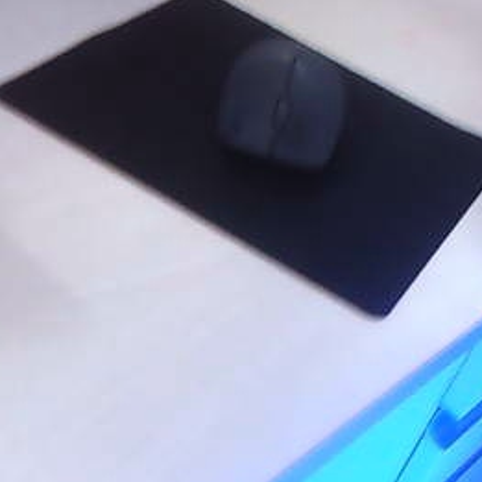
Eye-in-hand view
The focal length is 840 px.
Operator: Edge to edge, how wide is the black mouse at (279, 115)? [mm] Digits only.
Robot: 60
